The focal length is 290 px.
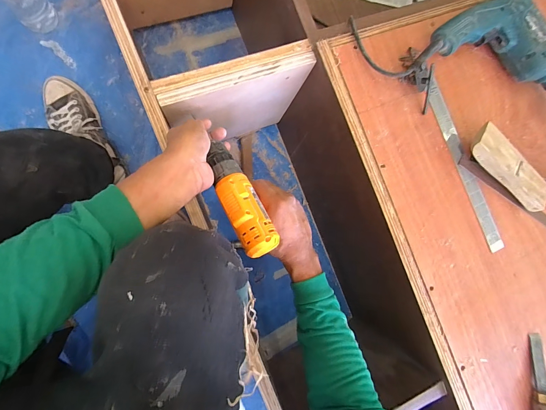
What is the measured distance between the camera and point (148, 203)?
0.317 metres

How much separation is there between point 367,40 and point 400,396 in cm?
59.1

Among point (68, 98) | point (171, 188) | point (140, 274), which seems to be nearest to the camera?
point (140, 274)

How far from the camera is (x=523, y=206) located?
1.633 feet

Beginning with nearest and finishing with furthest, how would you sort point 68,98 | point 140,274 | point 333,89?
point 140,274 → point 333,89 → point 68,98

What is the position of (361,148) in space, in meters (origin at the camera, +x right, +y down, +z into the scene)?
(0.142, -0.091, 0.461)

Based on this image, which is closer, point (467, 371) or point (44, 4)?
point (467, 371)

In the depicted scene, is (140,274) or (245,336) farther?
(245,336)

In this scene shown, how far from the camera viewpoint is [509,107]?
51.3 centimetres

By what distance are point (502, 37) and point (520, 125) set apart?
0.158m

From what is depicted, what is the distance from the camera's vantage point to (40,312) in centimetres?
25.7

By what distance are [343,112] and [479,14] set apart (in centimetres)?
26.5

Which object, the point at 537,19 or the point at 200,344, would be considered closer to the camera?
the point at 200,344

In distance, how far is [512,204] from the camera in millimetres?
500

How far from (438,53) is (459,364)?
1.684 ft

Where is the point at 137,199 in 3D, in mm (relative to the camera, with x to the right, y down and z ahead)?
(-147, -6, 311)

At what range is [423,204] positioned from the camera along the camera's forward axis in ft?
1.557

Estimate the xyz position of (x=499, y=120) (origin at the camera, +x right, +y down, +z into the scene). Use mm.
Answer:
(404, -150, 512)

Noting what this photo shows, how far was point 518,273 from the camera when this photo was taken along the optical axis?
1.639 ft

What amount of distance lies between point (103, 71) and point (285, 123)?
0.450 m

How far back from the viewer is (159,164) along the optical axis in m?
0.329

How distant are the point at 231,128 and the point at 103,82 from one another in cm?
32.1

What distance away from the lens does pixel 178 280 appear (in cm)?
24.0
